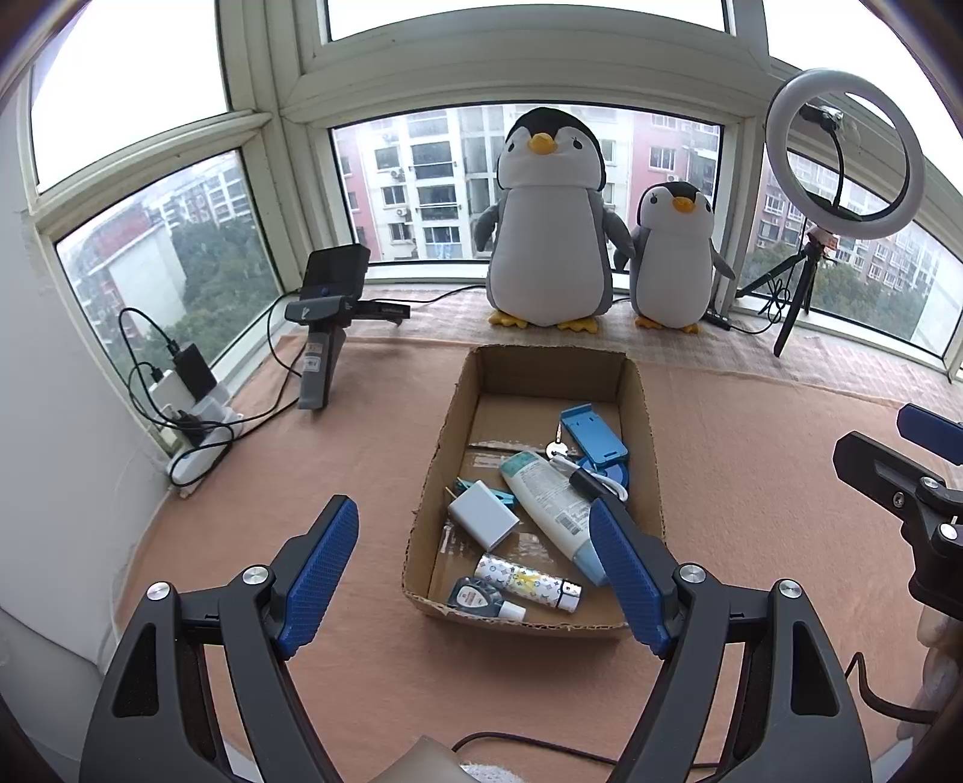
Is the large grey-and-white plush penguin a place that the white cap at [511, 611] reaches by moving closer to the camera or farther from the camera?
farther
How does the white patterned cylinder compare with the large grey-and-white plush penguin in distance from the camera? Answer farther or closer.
closer
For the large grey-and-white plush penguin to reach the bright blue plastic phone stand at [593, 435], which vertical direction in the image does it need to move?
down
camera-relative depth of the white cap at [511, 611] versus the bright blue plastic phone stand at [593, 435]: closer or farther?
closer
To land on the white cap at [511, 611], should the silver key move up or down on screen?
down
